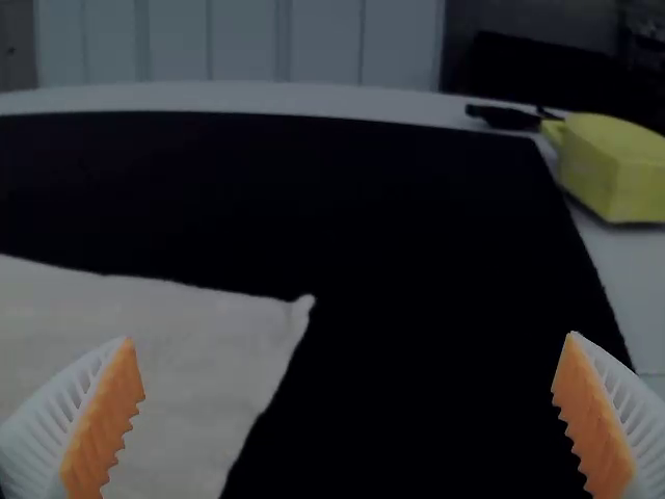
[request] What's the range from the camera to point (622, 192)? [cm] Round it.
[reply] 57
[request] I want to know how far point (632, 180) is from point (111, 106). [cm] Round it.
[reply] 86
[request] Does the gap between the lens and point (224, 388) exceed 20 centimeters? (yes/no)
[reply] Yes.
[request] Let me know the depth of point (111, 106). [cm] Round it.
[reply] 94
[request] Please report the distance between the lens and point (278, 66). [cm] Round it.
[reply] 333
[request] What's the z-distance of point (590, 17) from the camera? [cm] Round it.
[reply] 320
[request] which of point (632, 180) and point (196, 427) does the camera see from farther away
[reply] point (632, 180)
